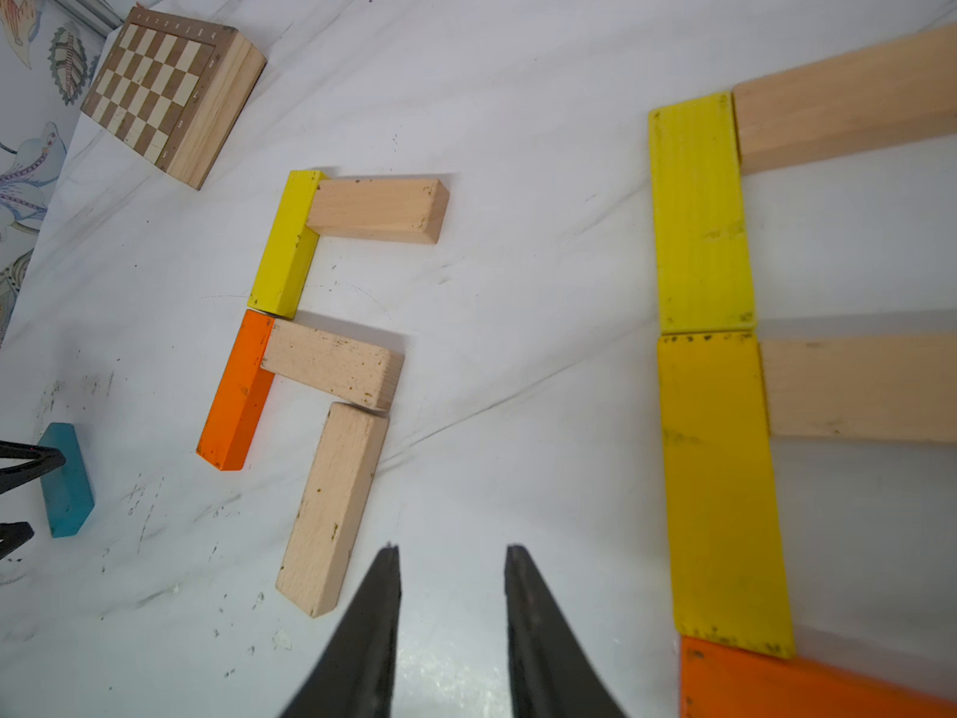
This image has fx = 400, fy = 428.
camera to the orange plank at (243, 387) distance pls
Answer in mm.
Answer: Somewhere near 242 millimeters.
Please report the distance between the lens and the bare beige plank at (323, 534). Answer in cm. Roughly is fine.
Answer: About 19 centimeters.
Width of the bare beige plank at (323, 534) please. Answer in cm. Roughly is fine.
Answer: I'd say 3 centimeters.
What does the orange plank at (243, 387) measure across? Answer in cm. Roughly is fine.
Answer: Close to 3 centimeters.
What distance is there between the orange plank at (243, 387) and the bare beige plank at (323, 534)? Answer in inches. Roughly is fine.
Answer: About 4 inches apart.
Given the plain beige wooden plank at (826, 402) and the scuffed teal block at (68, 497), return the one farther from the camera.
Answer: I'd go with the scuffed teal block.
